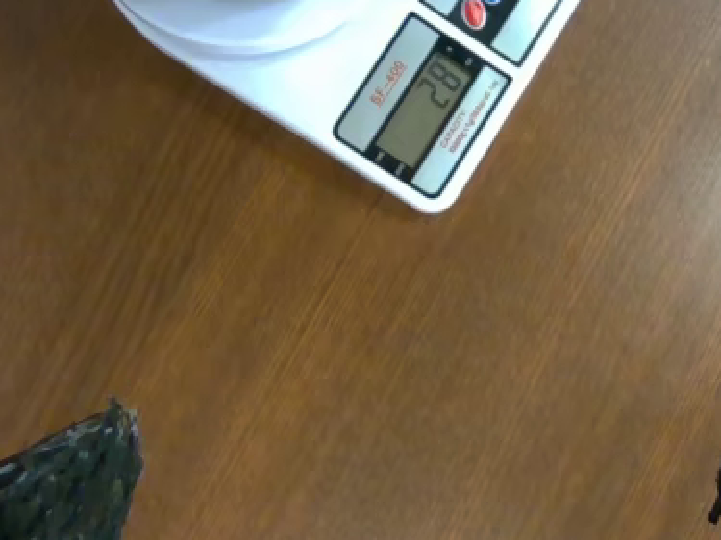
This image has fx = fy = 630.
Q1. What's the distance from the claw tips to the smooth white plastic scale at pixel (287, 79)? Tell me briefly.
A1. Distance is 0.217 metres.

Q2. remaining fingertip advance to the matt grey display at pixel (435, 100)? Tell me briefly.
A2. Roughly 0.209 metres.

